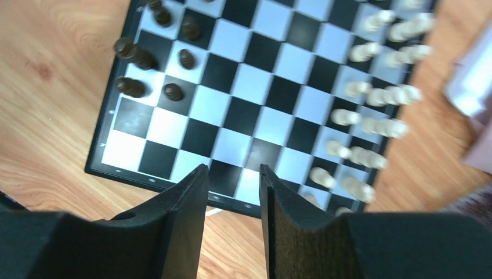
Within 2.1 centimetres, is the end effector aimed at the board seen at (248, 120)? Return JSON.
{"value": false}
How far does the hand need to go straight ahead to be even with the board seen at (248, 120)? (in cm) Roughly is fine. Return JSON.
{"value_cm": 9}
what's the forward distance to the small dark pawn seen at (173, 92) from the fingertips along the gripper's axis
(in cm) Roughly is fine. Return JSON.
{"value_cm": 9}
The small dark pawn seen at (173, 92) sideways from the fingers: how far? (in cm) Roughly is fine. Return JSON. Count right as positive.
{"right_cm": -6}
